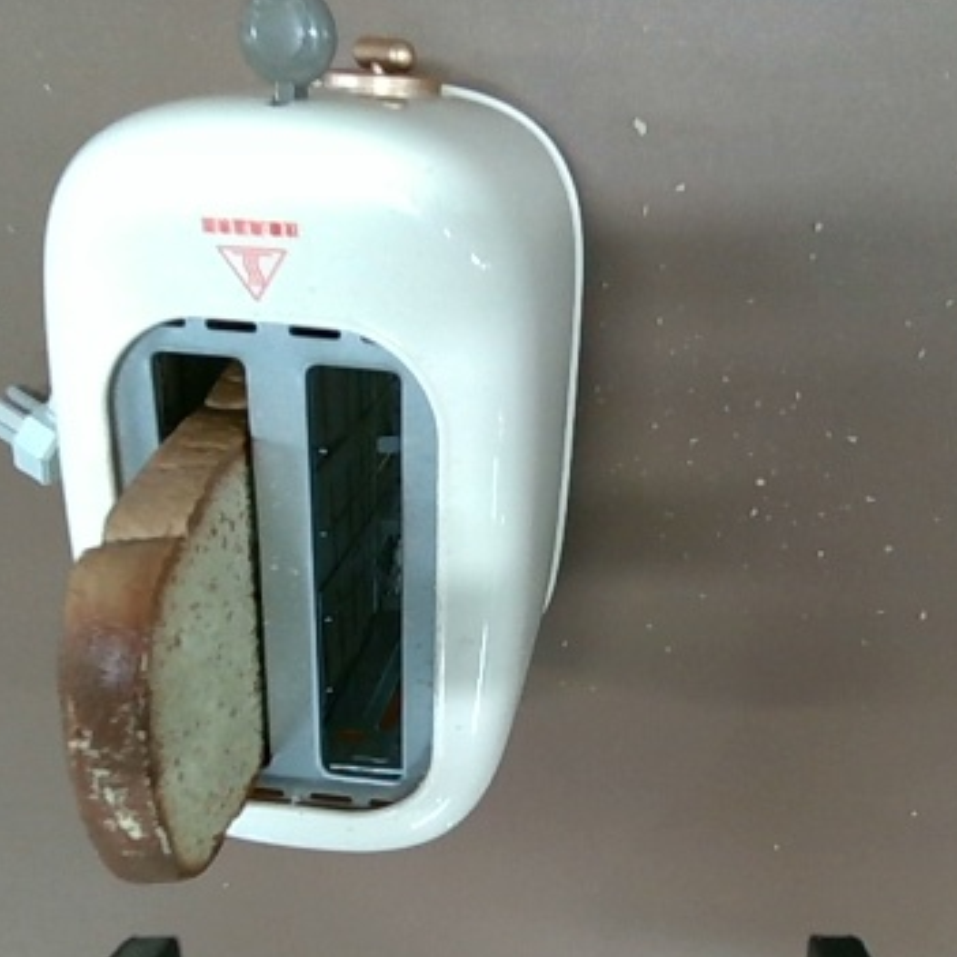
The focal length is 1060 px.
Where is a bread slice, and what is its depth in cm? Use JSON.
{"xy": [159, 644], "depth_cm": 23.3}
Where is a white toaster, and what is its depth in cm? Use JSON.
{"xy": [358, 235], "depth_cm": 25.2}
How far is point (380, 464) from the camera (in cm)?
32.8
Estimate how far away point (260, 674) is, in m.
0.309
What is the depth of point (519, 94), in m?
0.385
